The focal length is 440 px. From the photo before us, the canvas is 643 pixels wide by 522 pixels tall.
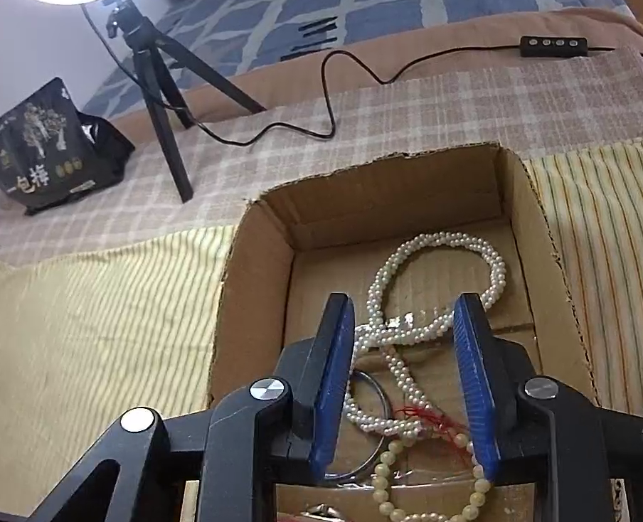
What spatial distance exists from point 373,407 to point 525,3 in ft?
1.65

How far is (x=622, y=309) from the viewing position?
205 mm

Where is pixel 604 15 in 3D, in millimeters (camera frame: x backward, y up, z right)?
(-357, 271, 311)

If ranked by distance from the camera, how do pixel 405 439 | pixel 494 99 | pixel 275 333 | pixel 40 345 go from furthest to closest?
pixel 40 345, pixel 494 99, pixel 275 333, pixel 405 439

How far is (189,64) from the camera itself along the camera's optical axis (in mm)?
405

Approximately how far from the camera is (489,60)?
14.72 inches

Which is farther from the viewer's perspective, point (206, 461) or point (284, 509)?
point (284, 509)

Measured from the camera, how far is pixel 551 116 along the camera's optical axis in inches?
12.00

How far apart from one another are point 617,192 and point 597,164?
2.9cm

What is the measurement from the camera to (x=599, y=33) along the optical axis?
0.34m

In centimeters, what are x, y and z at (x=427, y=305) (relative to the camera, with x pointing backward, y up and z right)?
(-25.5, -2.7, 6.2)

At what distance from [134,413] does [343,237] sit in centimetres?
23.2

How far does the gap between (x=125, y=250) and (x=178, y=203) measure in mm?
73

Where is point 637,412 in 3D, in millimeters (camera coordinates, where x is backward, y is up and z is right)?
(-175, -87, 157)

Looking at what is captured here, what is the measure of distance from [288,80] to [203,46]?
30.9cm

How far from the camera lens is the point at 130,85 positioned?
0.75 metres

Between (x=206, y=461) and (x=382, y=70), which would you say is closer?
(x=206, y=461)

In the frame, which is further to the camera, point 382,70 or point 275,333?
point 382,70

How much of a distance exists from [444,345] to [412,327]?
0.02m

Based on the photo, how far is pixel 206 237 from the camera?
367 mm

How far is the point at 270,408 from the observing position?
80mm

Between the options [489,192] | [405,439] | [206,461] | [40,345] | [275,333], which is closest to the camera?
[206,461]

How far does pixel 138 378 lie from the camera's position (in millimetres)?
321
